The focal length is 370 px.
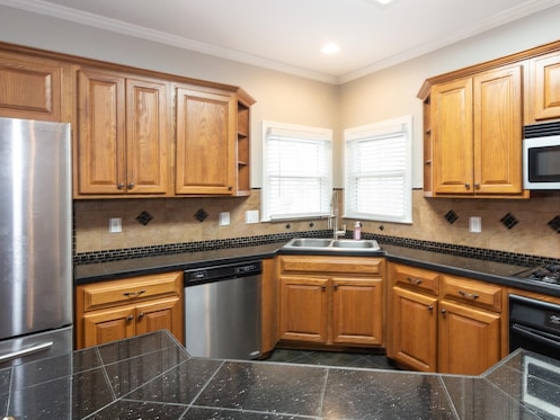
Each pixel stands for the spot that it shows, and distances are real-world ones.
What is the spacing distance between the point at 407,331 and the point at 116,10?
3.18m

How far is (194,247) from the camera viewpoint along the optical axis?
3316 mm

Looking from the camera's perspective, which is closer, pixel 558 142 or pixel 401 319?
pixel 558 142

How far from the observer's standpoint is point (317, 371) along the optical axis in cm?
104

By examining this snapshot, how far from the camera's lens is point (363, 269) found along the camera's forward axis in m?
2.98

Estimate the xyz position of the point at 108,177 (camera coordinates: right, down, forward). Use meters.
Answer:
(-1.18, -0.23, 2.65)

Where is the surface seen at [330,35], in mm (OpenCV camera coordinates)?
(422, -1443, 2971)

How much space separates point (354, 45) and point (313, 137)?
1.04 metres

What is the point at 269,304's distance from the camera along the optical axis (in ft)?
10.2

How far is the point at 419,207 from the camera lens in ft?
10.7

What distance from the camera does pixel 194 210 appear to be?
3.31 metres

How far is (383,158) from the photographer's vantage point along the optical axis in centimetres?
360

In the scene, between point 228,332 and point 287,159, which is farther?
point 287,159

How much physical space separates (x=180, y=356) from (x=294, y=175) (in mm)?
2805

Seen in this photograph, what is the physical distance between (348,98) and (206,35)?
1.64 meters

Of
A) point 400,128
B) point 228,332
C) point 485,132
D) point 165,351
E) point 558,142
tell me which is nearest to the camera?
point 165,351

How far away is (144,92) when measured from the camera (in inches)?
109

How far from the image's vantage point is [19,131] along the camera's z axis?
206 cm

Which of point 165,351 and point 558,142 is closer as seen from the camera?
point 165,351

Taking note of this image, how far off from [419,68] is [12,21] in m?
3.11

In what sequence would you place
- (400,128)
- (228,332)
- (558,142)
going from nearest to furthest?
1. (558,142)
2. (228,332)
3. (400,128)

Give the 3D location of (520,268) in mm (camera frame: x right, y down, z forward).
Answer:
(1585, 387, 2314)

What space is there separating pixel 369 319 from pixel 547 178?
1.66 m
